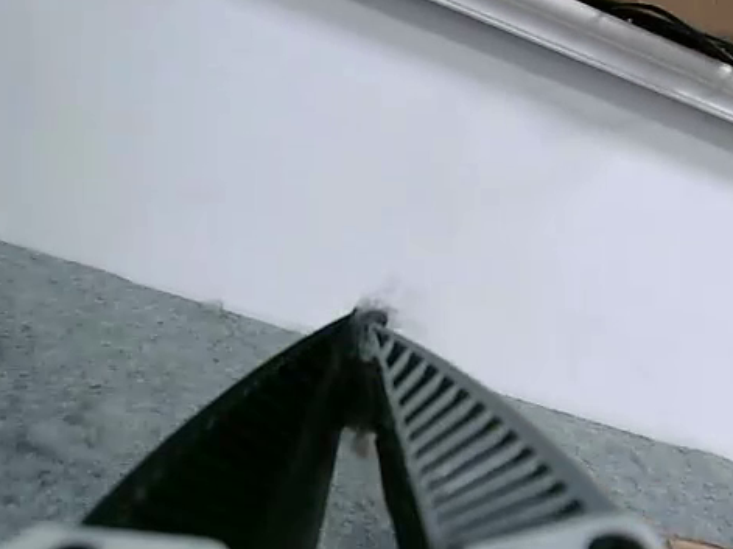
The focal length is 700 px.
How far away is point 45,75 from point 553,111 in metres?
0.322

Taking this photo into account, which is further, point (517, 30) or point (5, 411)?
point (517, 30)

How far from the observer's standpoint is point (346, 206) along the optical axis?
1.553 feet

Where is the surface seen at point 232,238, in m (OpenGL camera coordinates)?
(-0.091, 0.025, -0.479)

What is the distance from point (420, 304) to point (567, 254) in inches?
4.32

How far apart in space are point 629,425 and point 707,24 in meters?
0.309

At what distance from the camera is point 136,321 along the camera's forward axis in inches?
17.44

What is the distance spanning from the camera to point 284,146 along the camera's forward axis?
45.6cm

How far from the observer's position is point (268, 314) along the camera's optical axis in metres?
0.502

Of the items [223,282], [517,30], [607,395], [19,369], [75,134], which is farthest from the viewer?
[607,395]

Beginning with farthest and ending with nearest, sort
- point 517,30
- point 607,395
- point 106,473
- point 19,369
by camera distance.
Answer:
point 607,395 > point 517,30 > point 19,369 > point 106,473

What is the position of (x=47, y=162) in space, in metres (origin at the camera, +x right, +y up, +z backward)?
(-0.205, 0.072, -0.454)

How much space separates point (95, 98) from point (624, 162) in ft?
1.143

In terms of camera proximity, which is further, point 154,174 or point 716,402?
point 716,402

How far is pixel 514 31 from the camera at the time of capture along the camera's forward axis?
0.412 meters

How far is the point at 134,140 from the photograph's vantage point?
1.480 ft

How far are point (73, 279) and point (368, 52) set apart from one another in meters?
0.239

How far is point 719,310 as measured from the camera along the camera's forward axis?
20.43 inches

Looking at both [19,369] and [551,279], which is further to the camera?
[551,279]

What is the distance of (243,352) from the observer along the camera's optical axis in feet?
1.491

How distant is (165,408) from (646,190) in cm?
34.1

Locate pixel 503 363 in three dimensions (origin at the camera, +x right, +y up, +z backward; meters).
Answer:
(0.102, -0.066, -0.526)

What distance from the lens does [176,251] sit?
0.481 metres
